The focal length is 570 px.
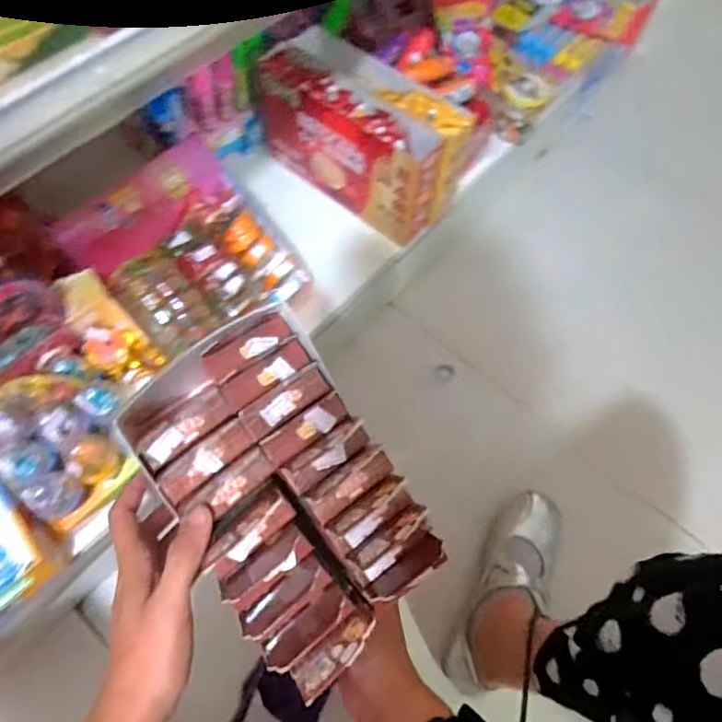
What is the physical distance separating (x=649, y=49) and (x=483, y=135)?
1169mm

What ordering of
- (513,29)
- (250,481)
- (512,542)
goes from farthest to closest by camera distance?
(513,29)
(512,542)
(250,481)

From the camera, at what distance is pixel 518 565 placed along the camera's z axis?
0.683 metres

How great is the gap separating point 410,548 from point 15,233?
501mm

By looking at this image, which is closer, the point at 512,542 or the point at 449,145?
the point at 449,145

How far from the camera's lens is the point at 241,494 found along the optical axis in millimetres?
369

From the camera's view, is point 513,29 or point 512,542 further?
point 513,29

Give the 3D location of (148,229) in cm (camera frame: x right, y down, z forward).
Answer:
(-22.9, -14.2, 61.8)

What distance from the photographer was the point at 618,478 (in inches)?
32.48

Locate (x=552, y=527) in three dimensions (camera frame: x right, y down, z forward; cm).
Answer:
(24.4, 21.2, 73.3)

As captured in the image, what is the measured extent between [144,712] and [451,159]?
23.56 inches

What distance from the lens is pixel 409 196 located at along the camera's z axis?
679 mm

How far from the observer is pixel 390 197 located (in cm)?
69.5

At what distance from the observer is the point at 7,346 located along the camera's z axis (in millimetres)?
512

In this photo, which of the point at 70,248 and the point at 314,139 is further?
the point at 314,139

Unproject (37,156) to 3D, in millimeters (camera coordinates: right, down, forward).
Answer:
(-194, -123, 343)

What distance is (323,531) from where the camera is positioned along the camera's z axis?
1.231 ft

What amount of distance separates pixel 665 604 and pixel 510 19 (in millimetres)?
743

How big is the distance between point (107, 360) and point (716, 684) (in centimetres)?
57.0

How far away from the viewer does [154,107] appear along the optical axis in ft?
2.258

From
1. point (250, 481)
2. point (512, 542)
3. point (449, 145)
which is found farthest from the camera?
point (512, 542)

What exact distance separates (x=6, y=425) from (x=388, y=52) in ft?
2.064

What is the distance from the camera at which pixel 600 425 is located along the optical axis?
838 millimetres
